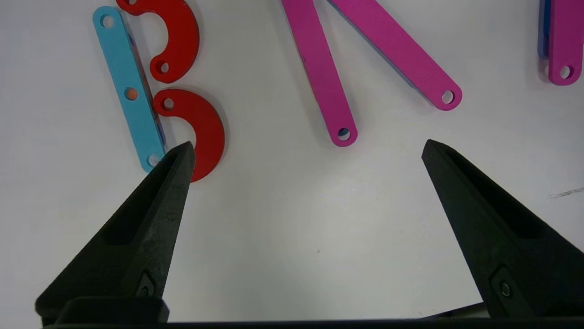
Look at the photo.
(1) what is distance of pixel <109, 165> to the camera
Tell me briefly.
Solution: Roughly 234 mm from the viewpoint.
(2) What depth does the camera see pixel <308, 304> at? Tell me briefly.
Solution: About 249 mm from the camera.
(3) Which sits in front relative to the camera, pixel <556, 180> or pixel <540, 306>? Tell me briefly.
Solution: pixel <540, 306>
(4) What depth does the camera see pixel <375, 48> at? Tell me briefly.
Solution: I'd say 213 mm.
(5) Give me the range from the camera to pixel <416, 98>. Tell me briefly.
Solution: 218 mm from the camera.
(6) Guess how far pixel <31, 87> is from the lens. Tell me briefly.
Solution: It's 226 mm away.
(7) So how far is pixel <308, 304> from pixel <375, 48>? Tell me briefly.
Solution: Estimated: 212 mm.
